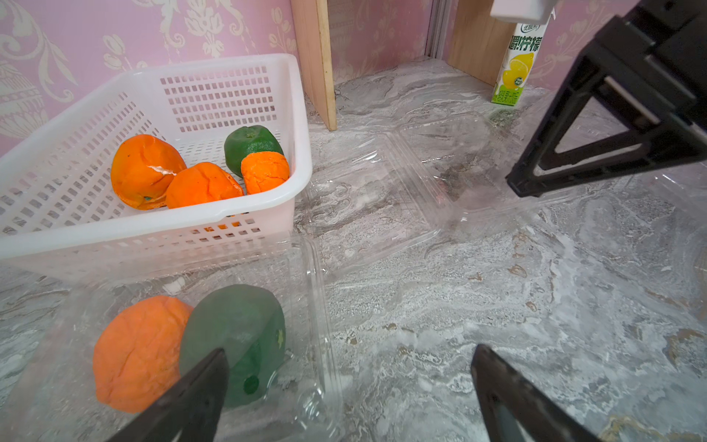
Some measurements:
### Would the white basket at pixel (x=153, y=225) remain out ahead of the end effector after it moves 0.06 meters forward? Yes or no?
Yes

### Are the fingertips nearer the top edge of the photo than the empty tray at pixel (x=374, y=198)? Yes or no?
No

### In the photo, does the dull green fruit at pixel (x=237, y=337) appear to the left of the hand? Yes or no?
Yes

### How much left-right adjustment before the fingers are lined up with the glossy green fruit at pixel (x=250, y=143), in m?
Left by 0.124 meters

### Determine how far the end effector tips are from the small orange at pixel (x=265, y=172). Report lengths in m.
0.213 meters

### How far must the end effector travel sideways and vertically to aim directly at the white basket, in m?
Left by 0.125 meters, then up by 0.013 meters

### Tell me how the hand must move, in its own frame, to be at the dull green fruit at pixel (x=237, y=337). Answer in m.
Left by 0.070 meters, then down by 0.042 meters, then forward by 0.042 meters

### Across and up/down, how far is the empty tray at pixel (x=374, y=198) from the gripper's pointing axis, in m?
Right by 0.031 meters, then down by 0.037 meters

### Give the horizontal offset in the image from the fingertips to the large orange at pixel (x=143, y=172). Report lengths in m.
Left by 0.228 meters

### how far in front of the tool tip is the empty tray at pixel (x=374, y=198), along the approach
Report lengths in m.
0.235 meters

